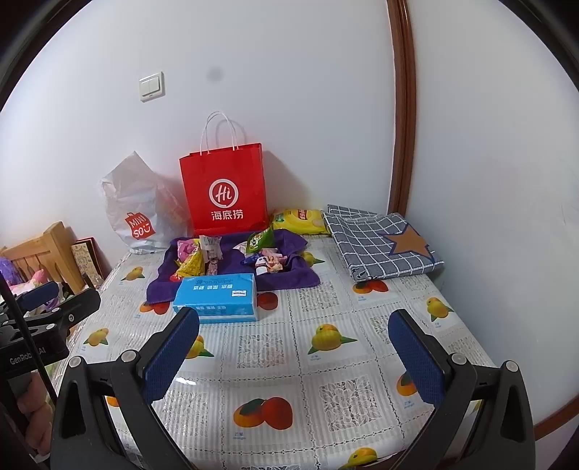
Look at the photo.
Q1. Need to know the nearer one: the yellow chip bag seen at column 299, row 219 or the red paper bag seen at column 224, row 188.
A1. The red paper bag is closer to the camera.

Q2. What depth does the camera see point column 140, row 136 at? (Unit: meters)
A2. The depth is 0.533m.

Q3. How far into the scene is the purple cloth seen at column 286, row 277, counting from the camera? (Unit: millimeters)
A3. I'd say 467mm.

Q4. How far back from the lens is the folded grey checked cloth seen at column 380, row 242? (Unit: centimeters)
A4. About 58.9cm.

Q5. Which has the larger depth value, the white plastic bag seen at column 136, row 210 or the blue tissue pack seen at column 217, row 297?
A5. the white plastic bag

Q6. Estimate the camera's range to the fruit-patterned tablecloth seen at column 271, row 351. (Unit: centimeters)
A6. It's 33.9cm away.

